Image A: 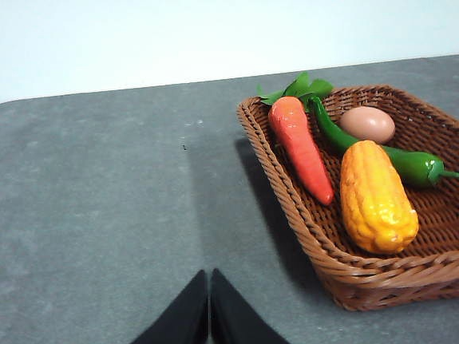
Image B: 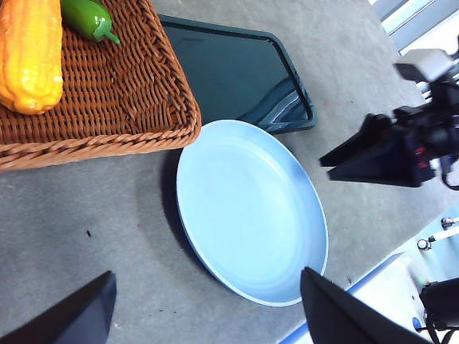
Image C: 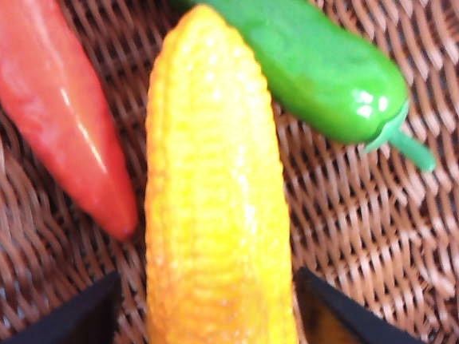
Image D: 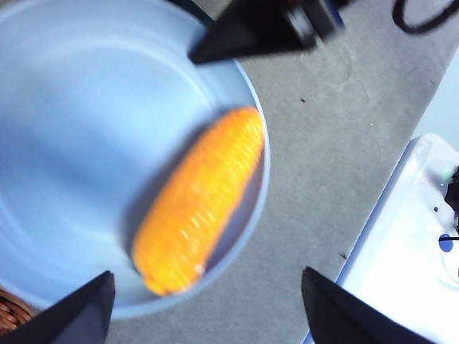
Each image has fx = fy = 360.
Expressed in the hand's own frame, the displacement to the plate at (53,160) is 105 mm to the left, 6 mm up and 129 mm forward.
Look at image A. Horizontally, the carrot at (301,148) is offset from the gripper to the right.
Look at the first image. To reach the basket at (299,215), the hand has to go right.
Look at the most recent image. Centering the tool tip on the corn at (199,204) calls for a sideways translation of 8 mm to the left.
